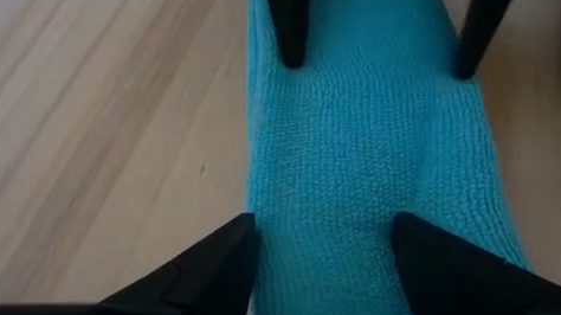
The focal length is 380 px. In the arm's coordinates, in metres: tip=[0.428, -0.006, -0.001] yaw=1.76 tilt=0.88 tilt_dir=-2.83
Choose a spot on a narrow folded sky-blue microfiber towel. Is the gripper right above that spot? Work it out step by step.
Narrow folded sky-blue microfiber towel: at (372, 177)
Where the gripper would land: (333, 235)
Gap right in the image ≈ 0.012 m
Gap up in the image ≈ 0.016 m
Image right, in the arm's axes = (cos(yaw), sin(yaw)) = (cos(1.76), sin(1.76)) = (-0.188, 0.982)
Image up, in the arm's axes = (-sin(yaw), cos(yaw)) = (-0.982, -0.188)
Move = gap right × image right + gap up × image up = 0.012 × (-0.188, 0.982) + 0.016 × (-0.982, -0.188) = (-0.018, 0.009) m
Goal = tip + move = (0.428, -0.006) + (-0.018, 0.009) = (0.410, 0.003) m
Length of the move = √((-0.018)² + 0.009²) = 0.02012 m
Lined up (within 0.02 m)? 0.02012 ≥ 0.02, so no
